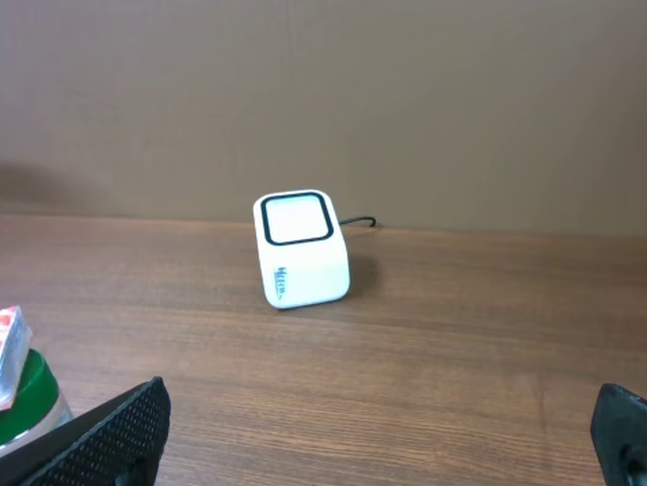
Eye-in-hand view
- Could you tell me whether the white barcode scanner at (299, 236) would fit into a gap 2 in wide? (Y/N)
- N
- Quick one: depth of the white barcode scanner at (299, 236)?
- The depth is 18.3 in.
